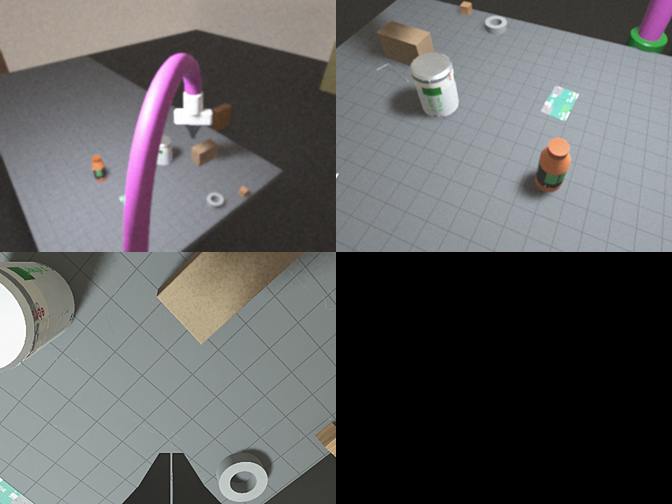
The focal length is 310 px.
- For this image, is the camera closer to the box at (219, 286) or not, when compared with the point at (123, 302)?
- Yes
- i need the depth for the block at (335, 440)
Round it.
- 0.34 m
- Can you tell how far the point at (311, 351) is from the camera? Round it.
- 0.33 m
- How far does the camera sit from the can at (4, 313)? Round it.
- 0.20 m
- quick q: the point at (179, 481) farther from cam than the point at (275, 298)?
- No
- Please tell me the depth of the point at (14, 473) as seen from the camera. Round it.
- 0.38 m
- depth of the point at (231, 279)
Round it.
- 0.23 m
- does the camera sit more than 0.8 m from the point at (34, 449)
- No
